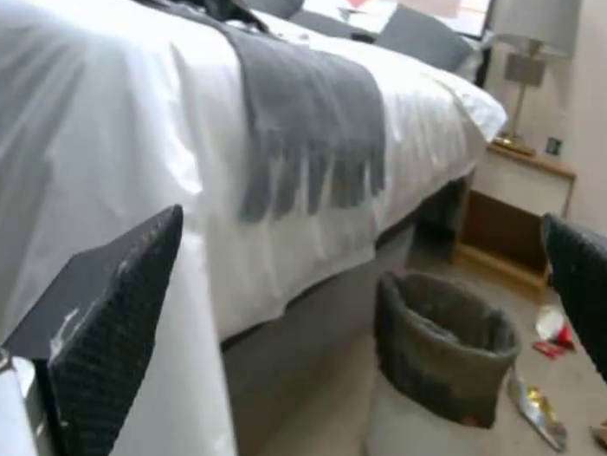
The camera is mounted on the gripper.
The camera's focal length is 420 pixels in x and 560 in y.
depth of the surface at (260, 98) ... 509 mm
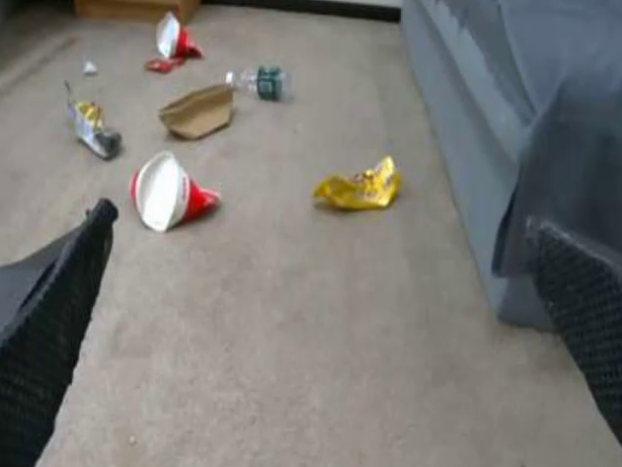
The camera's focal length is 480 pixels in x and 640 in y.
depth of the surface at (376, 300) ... 711 mm
